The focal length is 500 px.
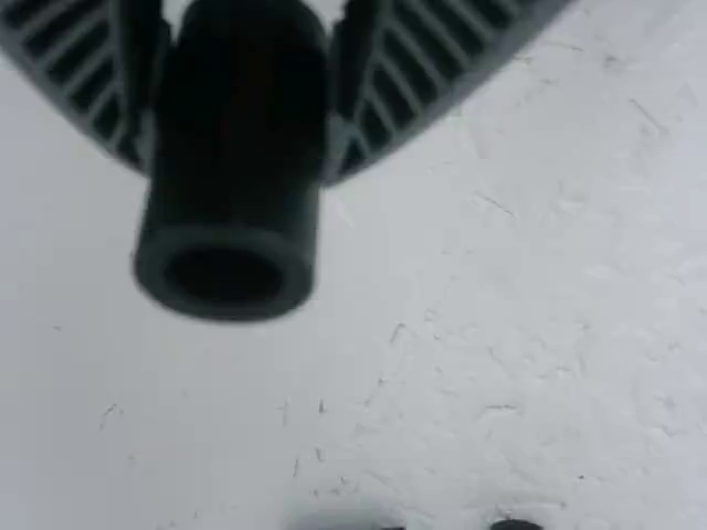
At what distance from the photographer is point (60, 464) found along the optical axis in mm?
259

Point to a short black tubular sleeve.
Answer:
(228, 220)
